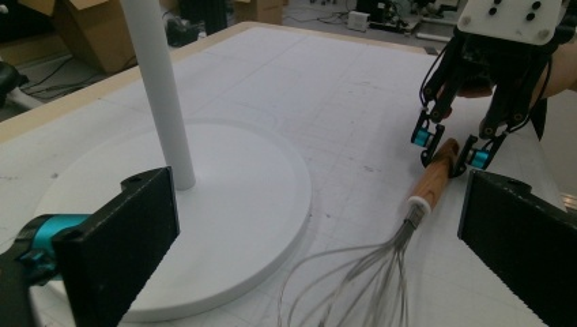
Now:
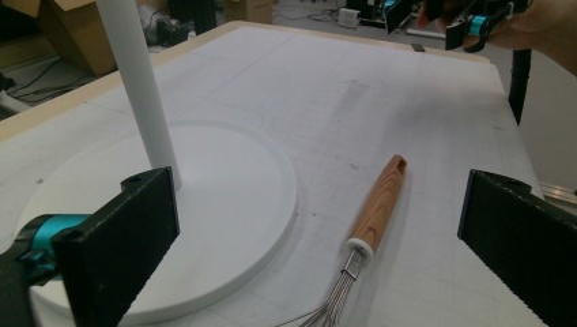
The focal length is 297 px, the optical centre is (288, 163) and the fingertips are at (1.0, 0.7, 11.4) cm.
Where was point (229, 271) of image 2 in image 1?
[241, 271]
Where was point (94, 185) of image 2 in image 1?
[109, 181]
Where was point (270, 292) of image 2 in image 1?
[284, 293]
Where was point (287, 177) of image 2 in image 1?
[301, 178]
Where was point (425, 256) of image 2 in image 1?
[443, 261]
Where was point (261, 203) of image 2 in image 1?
[275, 203]
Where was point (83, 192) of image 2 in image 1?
[98, 188]
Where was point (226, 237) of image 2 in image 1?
[238, 237]
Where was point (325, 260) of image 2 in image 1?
[340, 262]
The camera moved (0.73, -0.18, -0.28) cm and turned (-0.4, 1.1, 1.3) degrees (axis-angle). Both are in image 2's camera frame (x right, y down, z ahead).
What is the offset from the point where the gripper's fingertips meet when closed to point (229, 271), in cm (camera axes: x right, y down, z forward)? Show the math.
Match in image 1: (241, 271)
Lens distortion: small
With the camera's turn undone = (241, 271) rotated by (0.4, -1.1, -1.3) degrees = (238, 270)
Parallax in x = 238 − 229 = 9 px, too small to triangulate
Depth ≈ 18.3 cm
Right of the camera = (x − centre x) × depth / focal length = (229 − 288) × 18.3 / 297 = -3.6 cm
Down from the camera = (y − centre y) × depth / focal length = (271 − 163) × 18.3 / 297 = 6.7 cm
From the fingertips = (right, down, depth) − fingertips = (-3.6, 6.7, 18.3) − (1.0, 0.7, 11.4) = (-4.6, 6.0, 6.9) cm
Would closing now pinch that exact spot? no
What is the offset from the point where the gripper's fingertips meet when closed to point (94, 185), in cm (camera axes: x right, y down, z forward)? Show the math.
Match in image 1: (109, 181)
Lens distortion: small
With the camera's turn undone = (109, 181) rotated by (0.4, -1.1, -1.3) degrees = (102, 183)
Parallax in x = 102 − 94 = 8 px, too small to triangulate
Depth ≈ 23.7 cm
Right of the camera ≈ -15.7 cm
Down from the camera ≈ 1.8 cm
From the fingertips = (right, down, depth) − fingertips = (-15.7, 1.8, 23.7) − (1.0, 0.7, 11.4) = (-16.7, 1.1, 12.3) cm
Would closing now pinch that exact spot? no
